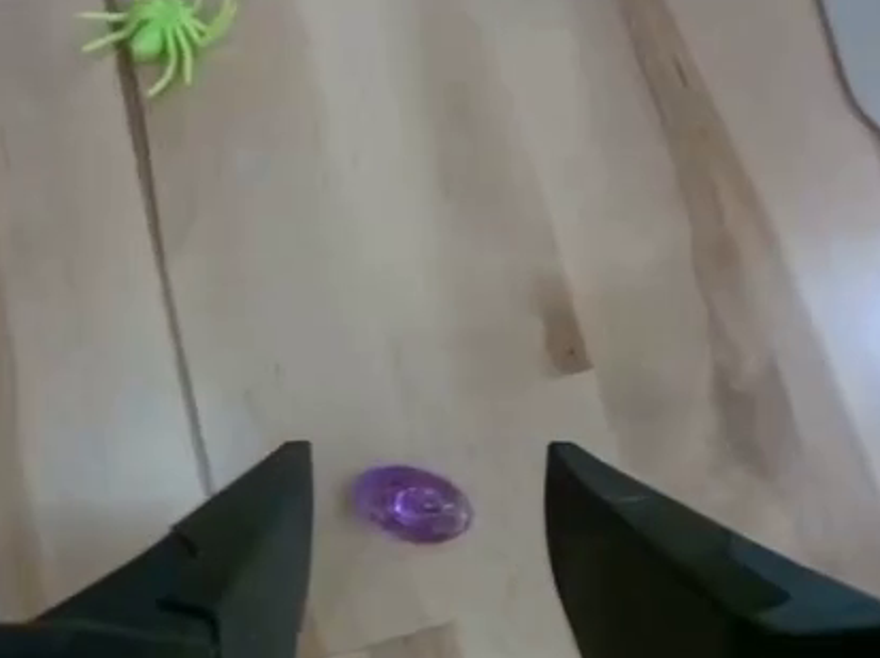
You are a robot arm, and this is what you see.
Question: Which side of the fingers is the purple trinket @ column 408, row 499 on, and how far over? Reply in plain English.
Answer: Measured left/right from the fingertips, the purple trinket @ column 408, row 499 sits 4 mm left.

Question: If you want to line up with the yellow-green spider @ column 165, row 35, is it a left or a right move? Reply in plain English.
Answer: In the photo, the yellow-green spider @ column 165, row 35 is found to the left of the gripper.

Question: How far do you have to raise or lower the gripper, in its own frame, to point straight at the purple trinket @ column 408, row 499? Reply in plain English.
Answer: In the gripper's frame, the purple trinket @ column 408, row 499 sits relative to its pointing line, up or down, at 21 mm down.

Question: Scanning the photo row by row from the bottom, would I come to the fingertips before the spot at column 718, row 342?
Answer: Yes.

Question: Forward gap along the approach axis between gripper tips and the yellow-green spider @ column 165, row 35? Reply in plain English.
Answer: Along where the gripper points, the separation between its tips and the yellow-green spider @ column 165, row 35 is 73 mm.

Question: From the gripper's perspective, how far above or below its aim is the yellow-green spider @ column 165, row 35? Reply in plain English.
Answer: The vertical component of the yellow-green spider @ column 165, row 35's offset from the gripper axis, in the wrist image, is 71 mm up.

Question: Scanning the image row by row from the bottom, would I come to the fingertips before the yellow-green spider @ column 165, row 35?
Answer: Yes.

